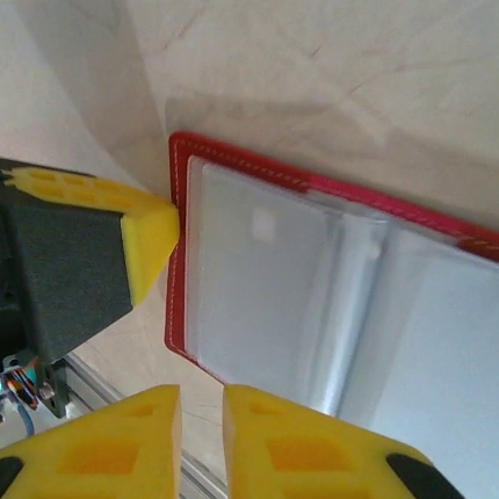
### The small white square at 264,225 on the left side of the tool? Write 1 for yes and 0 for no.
0

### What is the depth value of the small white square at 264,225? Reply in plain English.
The depth of the small white square at 264,225 is 147 millimeters.

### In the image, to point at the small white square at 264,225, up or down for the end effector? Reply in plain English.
In the wrist camera frame, the gripper points at the small white square at 264,225 by going up.

